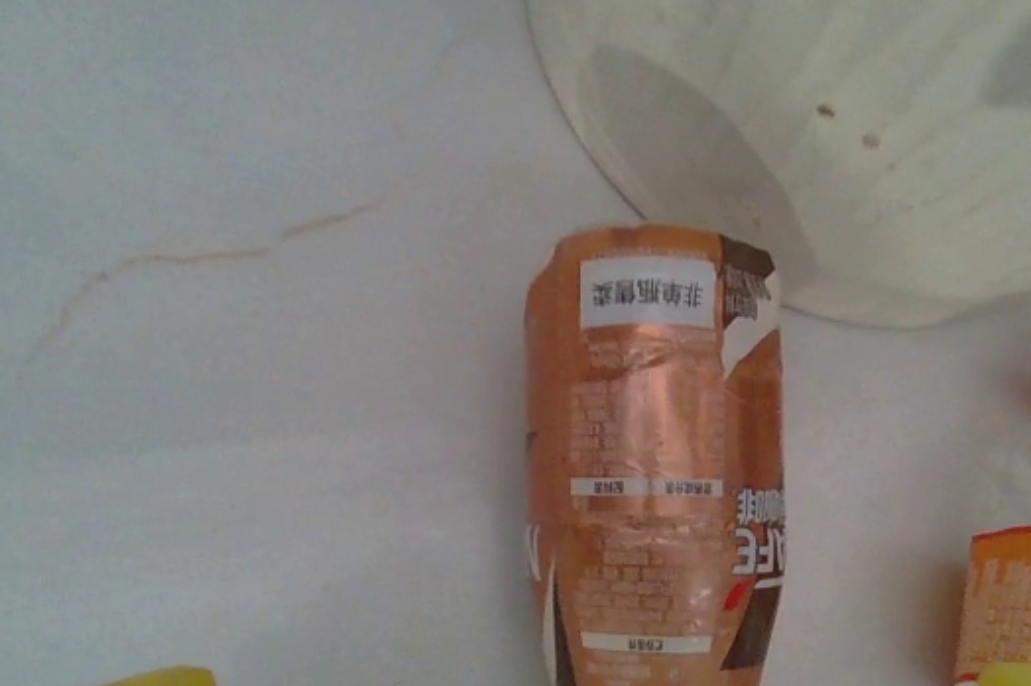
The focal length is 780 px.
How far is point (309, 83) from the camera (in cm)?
21.0
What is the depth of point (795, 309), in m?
0.230
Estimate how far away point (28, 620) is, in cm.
16.8
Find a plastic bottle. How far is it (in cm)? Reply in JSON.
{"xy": [654, 537], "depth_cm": 15.1}
